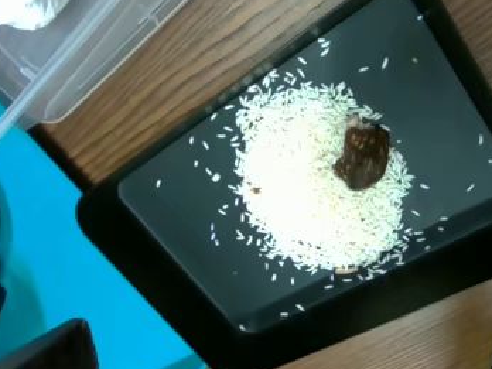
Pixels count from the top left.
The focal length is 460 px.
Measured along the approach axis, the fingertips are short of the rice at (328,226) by 8.4 inches.
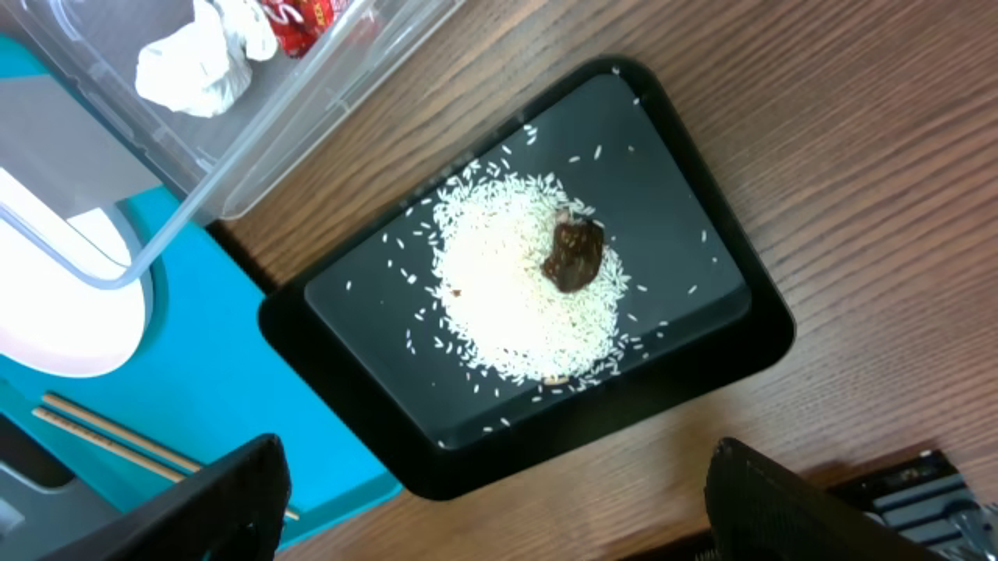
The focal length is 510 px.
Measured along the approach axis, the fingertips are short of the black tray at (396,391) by 9.1 inches.
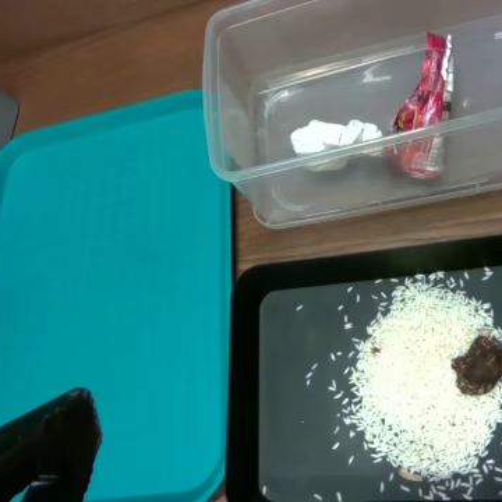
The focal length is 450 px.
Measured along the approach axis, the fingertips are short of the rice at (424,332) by 8.9 inches.
